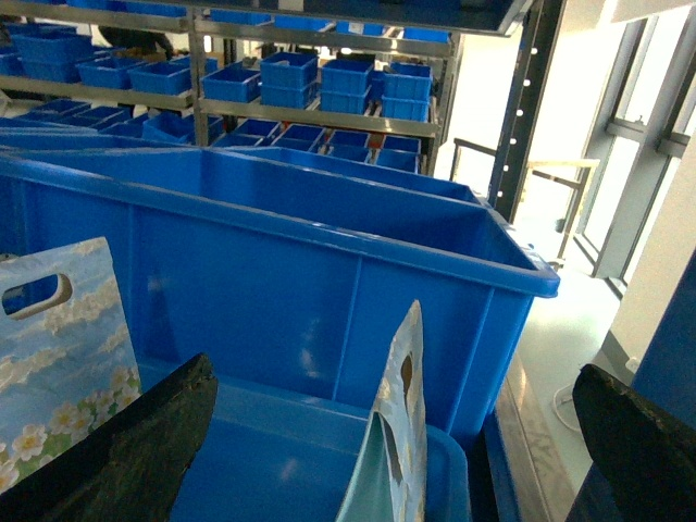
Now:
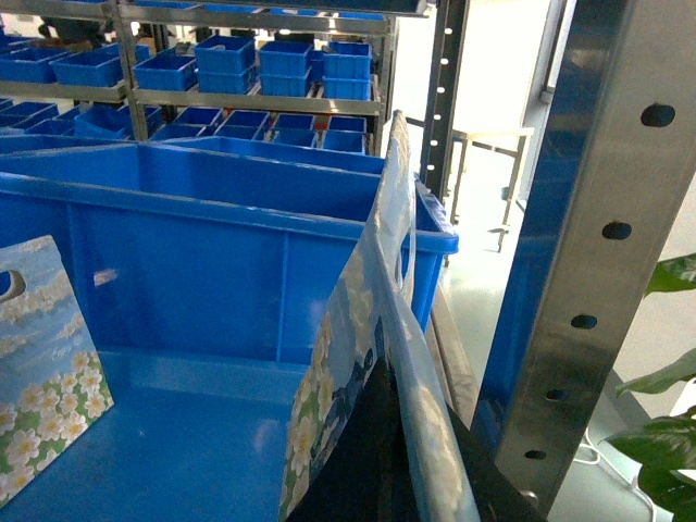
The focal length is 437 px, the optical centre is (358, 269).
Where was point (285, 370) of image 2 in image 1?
[341, 412]
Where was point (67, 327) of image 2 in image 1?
[111, 340]
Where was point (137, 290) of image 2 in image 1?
[188, 304]
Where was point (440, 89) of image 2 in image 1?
[519, 112]
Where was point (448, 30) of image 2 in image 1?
[534, 50]
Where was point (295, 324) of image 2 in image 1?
[357, 359]
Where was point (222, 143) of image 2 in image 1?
[283, 153]
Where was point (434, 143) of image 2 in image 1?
[506, 168]
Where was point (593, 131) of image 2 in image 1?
out of view
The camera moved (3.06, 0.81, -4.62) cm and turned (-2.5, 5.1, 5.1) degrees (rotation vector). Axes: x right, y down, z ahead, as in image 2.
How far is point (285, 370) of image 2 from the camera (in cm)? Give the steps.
Same point in image 1: (341, 412)
Lens distortion: small
Without the rotation = (341, 412) rotated by (2.5, -5.1, -5.1) degrees = (314, 395)
Shift in x = 314 − 285 = 29 px
Pixels from centre = 314 − 358 = -44 px
Depth = (focal length × move right − pixels from centre × move ahead) / shift = (437 × 3.06 − (-44) × (-4.62)) / 29 = (1337.22 − 203.28) / 29 = 1133.94 / 29 = 39.1 cm
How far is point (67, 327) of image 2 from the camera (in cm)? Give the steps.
Same point in image 1: (111, 340)
Lens distortion: small
Without the rotation = (111, 340) rotated by (2.5, -5.1, -5.1) degrees = (66, 348)
Shift in y = 348 − 327 = 21 px
Pixels from centre = 348 − 269 = 79 px
Depth = (focal length × move down − pixels from centre × move ahead) / shift = (437 × 0.81 − 79 × (-4.62)) / 21 = (353.97 − (-364.98)) / 21 = 718.95 / 21 = 34.2 cm
